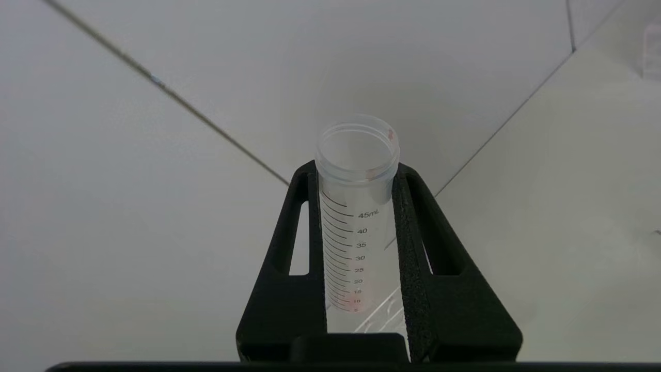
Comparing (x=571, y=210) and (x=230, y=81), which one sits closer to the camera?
(x=230, y=81)

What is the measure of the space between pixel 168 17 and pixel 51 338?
12.95 inches

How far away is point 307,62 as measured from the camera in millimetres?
307

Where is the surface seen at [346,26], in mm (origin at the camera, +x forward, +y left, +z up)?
(307, -18, 145)

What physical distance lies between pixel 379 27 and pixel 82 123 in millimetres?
269

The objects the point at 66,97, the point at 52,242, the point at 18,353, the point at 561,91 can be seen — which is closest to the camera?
the point at 66,97

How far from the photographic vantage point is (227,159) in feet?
1.041

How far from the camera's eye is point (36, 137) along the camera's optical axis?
0.245 metres

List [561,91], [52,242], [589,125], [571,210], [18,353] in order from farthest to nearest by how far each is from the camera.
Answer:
[561,91]
[589,125]
[571,210]
[18,353]
[52,242]

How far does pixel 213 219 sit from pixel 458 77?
32.5 cm

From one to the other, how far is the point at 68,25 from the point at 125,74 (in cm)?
4.3

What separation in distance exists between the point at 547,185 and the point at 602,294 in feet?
0.448

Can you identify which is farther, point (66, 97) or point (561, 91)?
point (561, 91)

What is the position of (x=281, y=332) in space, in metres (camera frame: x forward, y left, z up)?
(0.067, 0.009, -0.030)

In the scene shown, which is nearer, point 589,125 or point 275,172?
point 275,172

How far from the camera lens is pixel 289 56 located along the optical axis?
0.973ft

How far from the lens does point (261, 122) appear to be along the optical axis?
0.315m

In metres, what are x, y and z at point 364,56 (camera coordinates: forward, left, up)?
(0.330, -0.037, 0.126)

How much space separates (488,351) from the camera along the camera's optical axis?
0.064m

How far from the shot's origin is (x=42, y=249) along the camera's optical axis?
0.285 metres

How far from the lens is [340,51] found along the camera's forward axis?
315 millimetres

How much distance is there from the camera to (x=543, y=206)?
400mm

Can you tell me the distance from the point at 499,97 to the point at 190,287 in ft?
1.496
